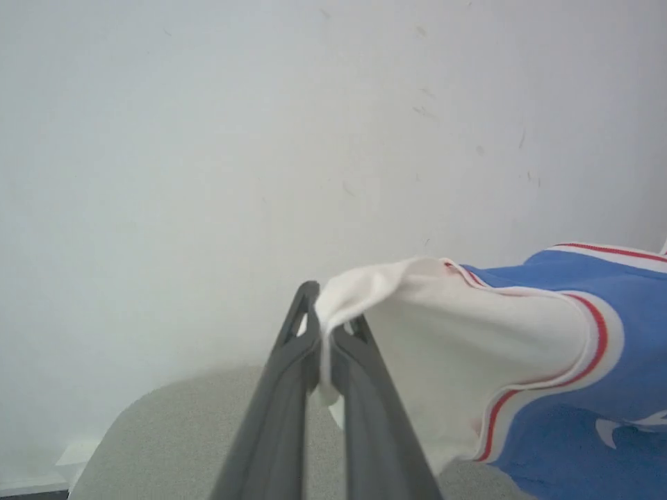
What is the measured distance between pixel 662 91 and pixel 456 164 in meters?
0.33

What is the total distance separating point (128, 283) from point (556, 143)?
2.274 feet

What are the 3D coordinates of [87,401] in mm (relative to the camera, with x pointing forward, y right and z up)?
(646, -469, -290)

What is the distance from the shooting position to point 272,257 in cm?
54.4

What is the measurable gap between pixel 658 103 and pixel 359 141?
1.488ft

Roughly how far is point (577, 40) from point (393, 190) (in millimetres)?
319

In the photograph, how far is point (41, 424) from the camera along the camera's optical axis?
66.5 centimetres

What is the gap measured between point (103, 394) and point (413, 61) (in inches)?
30.49

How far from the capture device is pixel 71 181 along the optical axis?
47.3cm

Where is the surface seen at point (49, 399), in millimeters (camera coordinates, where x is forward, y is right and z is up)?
(638, -539, -285)

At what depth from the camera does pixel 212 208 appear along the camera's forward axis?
50.4cm

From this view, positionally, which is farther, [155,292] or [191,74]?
[155,292]

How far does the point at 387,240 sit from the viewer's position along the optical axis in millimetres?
545

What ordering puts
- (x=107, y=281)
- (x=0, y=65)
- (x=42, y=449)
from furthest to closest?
(x=42, y=449) > (x=107, y=281) > (x=0, y=65)

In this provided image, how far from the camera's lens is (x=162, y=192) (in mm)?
488

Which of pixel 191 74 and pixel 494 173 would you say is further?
pixel 494 173

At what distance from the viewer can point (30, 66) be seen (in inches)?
16.13

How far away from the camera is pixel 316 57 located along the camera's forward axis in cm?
43.2

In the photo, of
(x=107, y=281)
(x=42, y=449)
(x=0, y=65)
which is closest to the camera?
(x=0, y=65)

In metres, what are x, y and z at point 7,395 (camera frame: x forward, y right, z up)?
(0.629, -0.618, -0.277)

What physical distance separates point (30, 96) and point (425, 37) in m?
0.52

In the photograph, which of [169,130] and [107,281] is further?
[107,281]

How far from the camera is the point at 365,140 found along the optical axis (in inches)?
18.82
